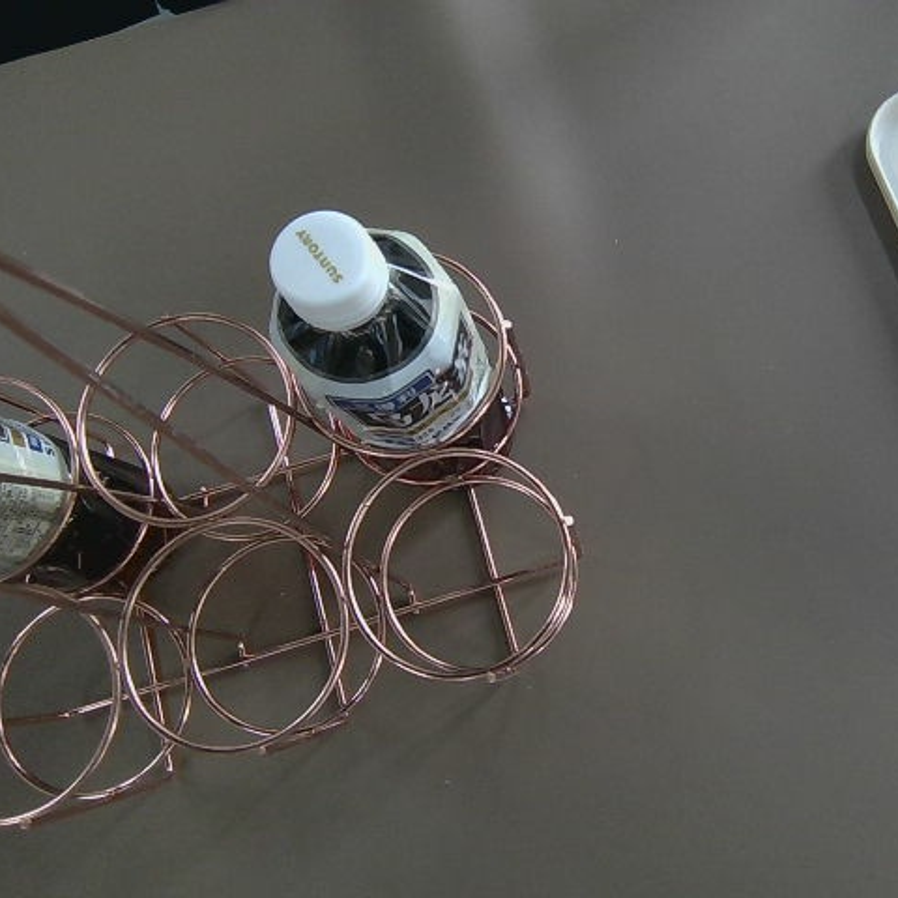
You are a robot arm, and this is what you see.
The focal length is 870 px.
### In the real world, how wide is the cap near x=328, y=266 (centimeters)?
3.0 centimeters

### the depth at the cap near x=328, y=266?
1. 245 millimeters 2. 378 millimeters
1.

